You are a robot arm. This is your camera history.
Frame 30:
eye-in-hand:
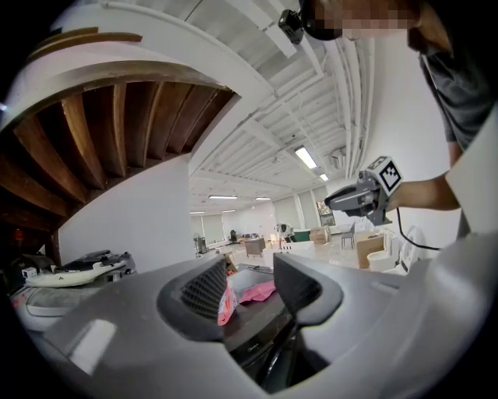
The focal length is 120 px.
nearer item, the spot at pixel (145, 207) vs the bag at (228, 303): the bag at (228, 303)
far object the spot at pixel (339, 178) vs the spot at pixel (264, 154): the spot at pixel (339, 178)
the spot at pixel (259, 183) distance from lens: 4.03 metres
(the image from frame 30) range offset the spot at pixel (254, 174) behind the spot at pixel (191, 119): 2.31 metres
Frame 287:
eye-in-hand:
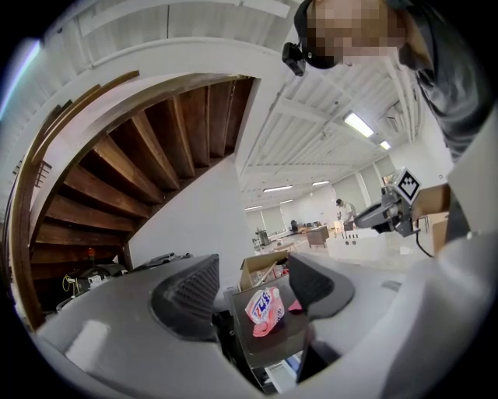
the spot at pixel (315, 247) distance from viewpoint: 4.12 metres
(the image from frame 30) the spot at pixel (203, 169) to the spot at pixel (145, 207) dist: 1.62 metres
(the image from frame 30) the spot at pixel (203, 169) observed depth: 2.55 metres
